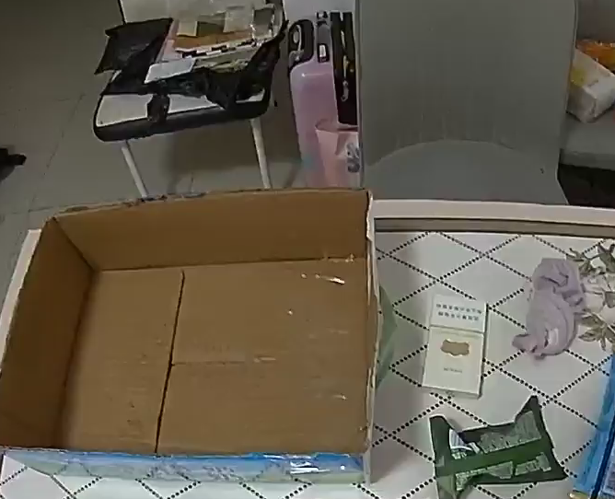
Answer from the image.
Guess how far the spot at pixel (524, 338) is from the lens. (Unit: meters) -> The depth is 0.532 meters.
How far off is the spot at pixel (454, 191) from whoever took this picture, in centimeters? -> Roughly 103.6 centimeters from the viewpoint.
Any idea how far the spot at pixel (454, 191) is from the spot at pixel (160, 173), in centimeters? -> I get 106.8 centimeters.
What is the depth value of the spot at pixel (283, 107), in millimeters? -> 1899 millimeters from the camera.
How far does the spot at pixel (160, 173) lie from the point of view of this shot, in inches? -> I'd estimate 70.4 inches.
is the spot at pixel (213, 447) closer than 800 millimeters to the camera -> yes
